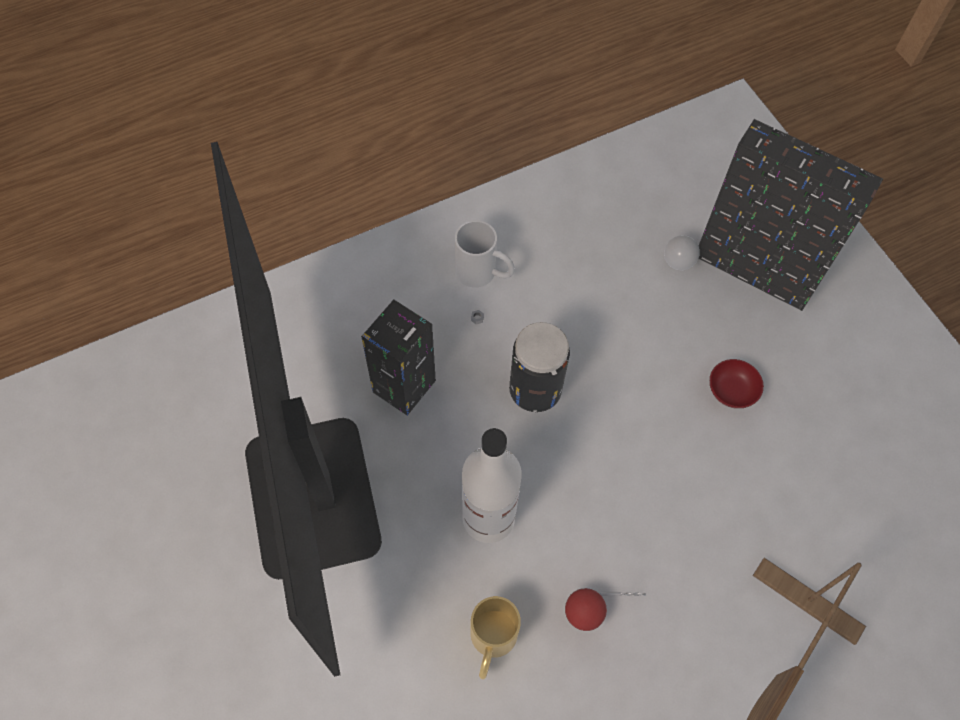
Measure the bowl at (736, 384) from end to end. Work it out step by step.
Actual size ≈ 7.9 cm
Edge pixels: (710, 384), (763, 384)
Size in the image = 763 − 710 = 53 px
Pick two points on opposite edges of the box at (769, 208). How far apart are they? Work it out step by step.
Actual size ≈ 19.2 cm
Edge pixels: (722, 184), (843, 245)
Size in the image = √((843 − 722)² + (245 − 184)²) = 136 px
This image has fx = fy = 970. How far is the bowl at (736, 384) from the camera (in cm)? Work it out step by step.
Depth = focal length × actual size / size in the image = 970 × 7.9 / 53 = 144.6 cm
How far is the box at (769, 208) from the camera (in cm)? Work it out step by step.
Depth = focal length × actual size / size in the image = 970 × 19.2 / 136 = 136.9 cm
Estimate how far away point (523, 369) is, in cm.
136.7
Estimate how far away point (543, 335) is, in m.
1.371
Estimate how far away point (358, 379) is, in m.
1.502
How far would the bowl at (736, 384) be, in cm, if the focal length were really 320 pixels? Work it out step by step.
Depth = focal length × actual size / size in the image = 320 × 7.9 / 53 = 47.7 cm
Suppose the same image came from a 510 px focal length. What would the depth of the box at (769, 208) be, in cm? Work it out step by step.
Depth = focal length × actual size / size in the image = 510 × 19.2 / 136 = 72.0 cm
